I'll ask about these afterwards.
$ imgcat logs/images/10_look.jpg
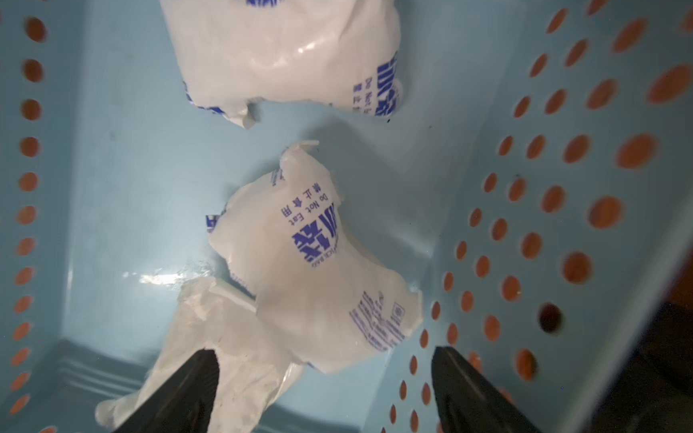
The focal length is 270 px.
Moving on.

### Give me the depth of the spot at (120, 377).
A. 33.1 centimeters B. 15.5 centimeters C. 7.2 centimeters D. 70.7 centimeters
B

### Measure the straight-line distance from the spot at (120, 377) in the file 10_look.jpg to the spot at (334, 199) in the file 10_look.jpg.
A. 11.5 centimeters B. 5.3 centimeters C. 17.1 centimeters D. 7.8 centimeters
C

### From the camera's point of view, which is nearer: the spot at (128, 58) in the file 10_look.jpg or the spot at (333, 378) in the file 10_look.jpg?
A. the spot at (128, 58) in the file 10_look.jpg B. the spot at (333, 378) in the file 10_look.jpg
A

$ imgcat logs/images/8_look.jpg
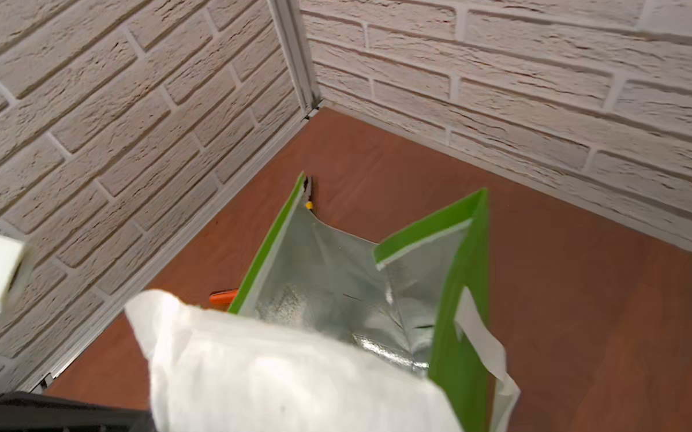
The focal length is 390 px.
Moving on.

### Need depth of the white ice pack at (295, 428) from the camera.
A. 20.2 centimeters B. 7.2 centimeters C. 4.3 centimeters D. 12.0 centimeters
B

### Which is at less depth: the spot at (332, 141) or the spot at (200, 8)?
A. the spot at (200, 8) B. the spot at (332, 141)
A

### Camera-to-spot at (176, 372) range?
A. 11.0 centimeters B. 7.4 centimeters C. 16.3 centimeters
B

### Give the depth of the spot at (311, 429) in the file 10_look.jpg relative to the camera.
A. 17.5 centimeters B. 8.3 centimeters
A

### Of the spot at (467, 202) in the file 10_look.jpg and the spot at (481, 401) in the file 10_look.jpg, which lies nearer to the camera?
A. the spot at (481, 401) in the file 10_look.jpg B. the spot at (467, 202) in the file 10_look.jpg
A

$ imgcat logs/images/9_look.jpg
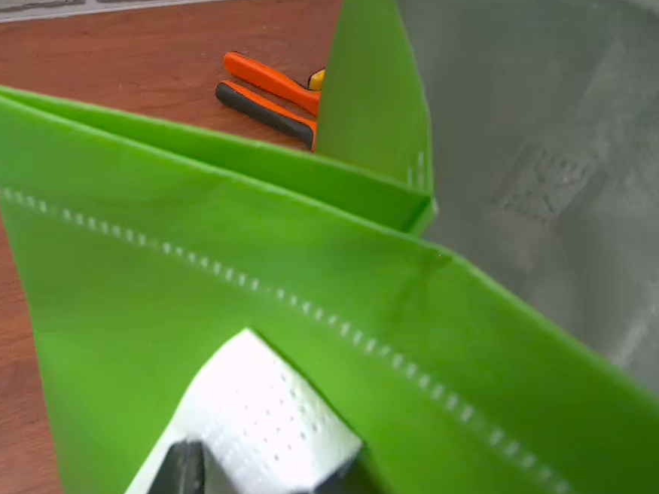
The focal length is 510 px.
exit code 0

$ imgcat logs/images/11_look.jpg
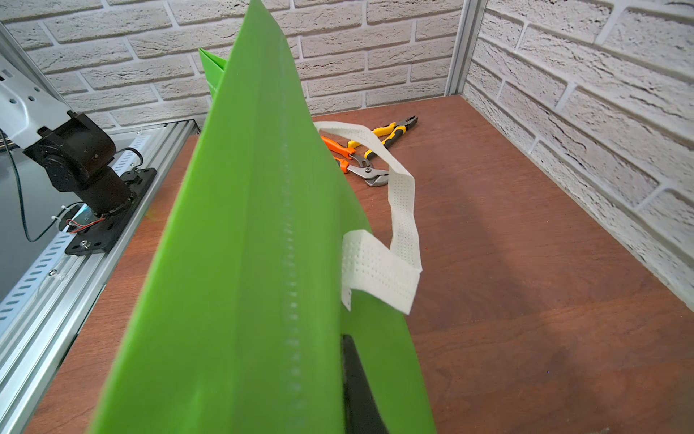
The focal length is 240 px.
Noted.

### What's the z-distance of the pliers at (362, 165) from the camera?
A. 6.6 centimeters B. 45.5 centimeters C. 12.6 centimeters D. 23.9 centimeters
B

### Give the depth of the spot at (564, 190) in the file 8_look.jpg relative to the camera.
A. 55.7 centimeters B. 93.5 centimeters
A

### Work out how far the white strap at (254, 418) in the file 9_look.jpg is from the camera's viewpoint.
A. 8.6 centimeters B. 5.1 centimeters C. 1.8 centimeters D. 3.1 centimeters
A

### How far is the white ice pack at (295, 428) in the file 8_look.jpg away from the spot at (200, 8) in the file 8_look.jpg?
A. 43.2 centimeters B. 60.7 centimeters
B

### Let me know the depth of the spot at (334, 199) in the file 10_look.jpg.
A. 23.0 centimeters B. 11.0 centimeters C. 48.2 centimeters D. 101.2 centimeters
B

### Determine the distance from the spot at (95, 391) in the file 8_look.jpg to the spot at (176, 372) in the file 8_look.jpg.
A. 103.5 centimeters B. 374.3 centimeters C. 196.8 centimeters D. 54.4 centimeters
D

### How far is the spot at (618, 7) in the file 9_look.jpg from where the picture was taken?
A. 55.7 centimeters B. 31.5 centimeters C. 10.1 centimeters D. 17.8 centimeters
C

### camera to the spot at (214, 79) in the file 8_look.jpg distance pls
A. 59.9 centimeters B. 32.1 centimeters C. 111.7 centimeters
A

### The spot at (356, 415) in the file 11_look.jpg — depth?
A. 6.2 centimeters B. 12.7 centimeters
A

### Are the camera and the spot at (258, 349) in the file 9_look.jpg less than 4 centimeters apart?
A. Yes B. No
B

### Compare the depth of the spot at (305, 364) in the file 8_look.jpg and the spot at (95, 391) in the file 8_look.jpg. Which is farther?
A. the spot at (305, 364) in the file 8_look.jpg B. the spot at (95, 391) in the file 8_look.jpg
B

